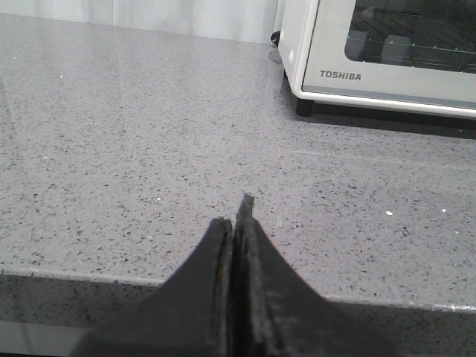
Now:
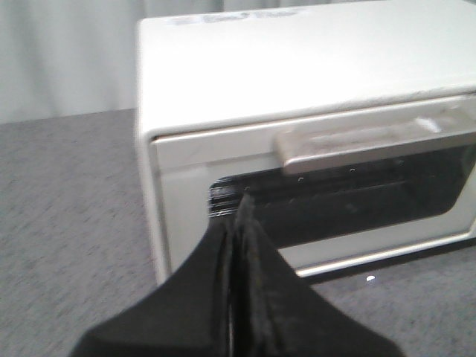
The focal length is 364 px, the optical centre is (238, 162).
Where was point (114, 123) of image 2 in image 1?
[236, 45]
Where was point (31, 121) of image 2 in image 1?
[171, 33]
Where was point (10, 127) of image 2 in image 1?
[155, 32]
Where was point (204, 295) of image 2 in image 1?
on the gripper
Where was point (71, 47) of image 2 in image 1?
out of view
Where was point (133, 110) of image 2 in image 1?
[252, 43]
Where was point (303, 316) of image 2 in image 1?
on the gripper
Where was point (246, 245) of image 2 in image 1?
on the gripper
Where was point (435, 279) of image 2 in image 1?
out of view
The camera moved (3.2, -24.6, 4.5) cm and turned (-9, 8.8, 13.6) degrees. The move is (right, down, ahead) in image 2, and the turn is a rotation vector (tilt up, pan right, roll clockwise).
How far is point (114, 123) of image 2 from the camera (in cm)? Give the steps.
Match in image 1: (236, 45)
Lens distortion: small
Corrected for the turn = (236, 45) rotated by (9, -8.8, -13.6) degrees = (141, -13)
Parallax in y = -13 - 123 = -136 px
Pixels from centre = -13 - 162 = -175 px
Depth = (focal length × move down - pixels from centre × move ahead) / parallax = (364 × (-24.6) - (-175) × 4.5) / (-136) = (-8954.4 - (-787.5)) / (-136) = -8166.9 / (-136) = 60.1 cm
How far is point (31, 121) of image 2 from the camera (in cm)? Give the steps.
Match in image 1: (171, 33)
Lens distortion: small
Corrected for the turn = (171, 33) rotated by (9, -8.8, -13.6) degrees = (64, -14)
Parallax in y = -14 - 121 = -135 px
Pixels from centre = -14 - 162 = -176 px
Depth = (focal length × move down - pixels from centre × move ahead) / parallax = (364 × (-24.6) - (-176) × 4.5) / (-135) = (-8954.4 - (-792)) / (-135) = -8162.4 / (-135) = 60.5 cm
